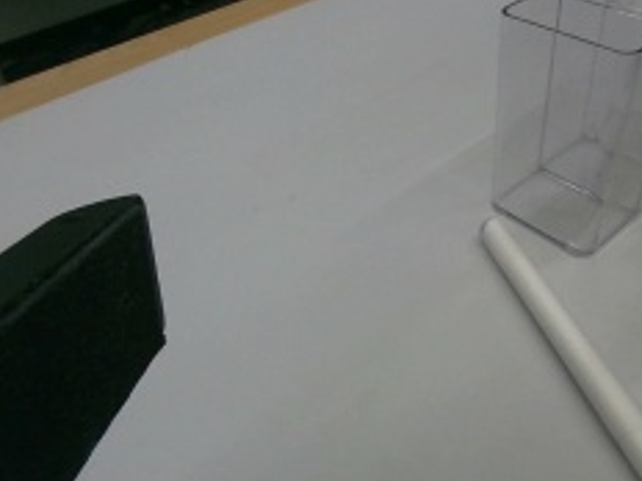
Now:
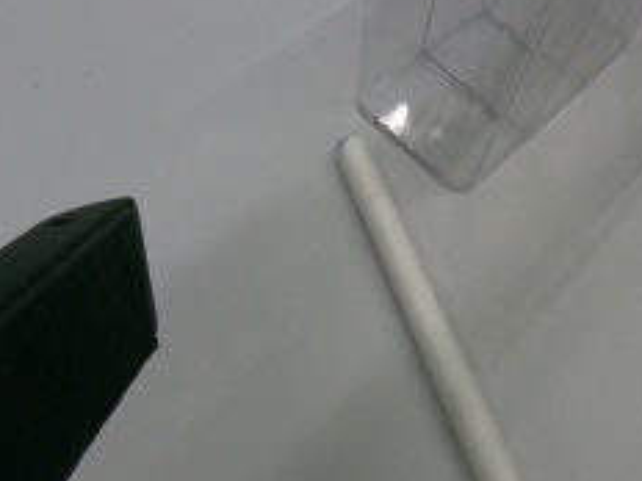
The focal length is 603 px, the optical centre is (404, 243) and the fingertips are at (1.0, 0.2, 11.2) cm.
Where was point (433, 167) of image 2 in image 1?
[559, 240]
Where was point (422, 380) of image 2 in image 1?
[570, 389]
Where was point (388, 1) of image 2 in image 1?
[510, 136]
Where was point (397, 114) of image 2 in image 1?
[525, 208]
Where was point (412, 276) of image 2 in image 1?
[553, 308]
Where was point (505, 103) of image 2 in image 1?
[608, 193]
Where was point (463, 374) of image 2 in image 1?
[605, 376]
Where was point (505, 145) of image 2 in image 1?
[615, 221]
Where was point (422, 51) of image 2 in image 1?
[539, 166]
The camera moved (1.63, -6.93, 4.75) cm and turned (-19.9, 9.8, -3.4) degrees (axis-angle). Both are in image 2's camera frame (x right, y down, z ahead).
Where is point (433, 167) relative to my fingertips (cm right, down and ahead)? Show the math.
In image 1: (559, 240)
Lens distortion: small
Without the rotation = (559, 240) rotated by (19.9, -9.8, 3.4) degrees = (464, 31)
Shift in y = 31 - 167 = -136 px
Pixels from centre = 31 - 243 = -212 px
Depth = (focal length * move down - pixels from centre * move ahead) / shift = (603 * (-6.93) - (-212) * 4.75) / (-136) = (-4178.79 - (-1007)) / (-136) = -3171.79 / (-136) = 23.3 cm
Right of the camera = (x - centre x) * depth / focal length = (433 - 404) * 23.3 / 603 = 1.1 cm
Down from the camera = (y - centre y) * depth / focal length = (167 - 243) * 23.3 / 603 = -2.9 cm
From the fingertips = (right, down, depth) - fingertips = (1.1, -2.9, 23.3) - (1.0, 0.2, 11.2) = (0.1, -3.1, 12.1) cm
Between the fingers? no
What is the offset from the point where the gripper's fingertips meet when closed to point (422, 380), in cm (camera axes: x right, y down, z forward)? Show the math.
In image 1: (570, 389)
Lens distortion: small
Without the rotation = (570, 389) rotated by (19.9, -9.8, 3.4) degrees = (457, 181)
Shift in y = 181 - 380 = -199 px
Pixels from centre = 181 - 243 = -62 px
Depth = (focal length * move down - pixels from centre * move ahead) / shift = (603 * (-6.93) - (-62) * 4.75) / (-199) = (-4178.79 - (-294.5)) / (-199) = -3884.29 / (-199) = 19.5 cm
Right of the camera = (x - centre x) * depth / focal length = (422 - 404) * 19.5 / 603 = 0.6 cm
Down from the camera = (y - centre y) * depth / focal length = (380 - 243) * 19.5 / 603 = 4.4 cm
From the fingertips = (right, down, depth) - fingertips = (0.6, 4.4, 19.5) - (1.0, 0.2, 11.2) = (-0.4, 4.2, 8.3) cm
Between the fingers? no
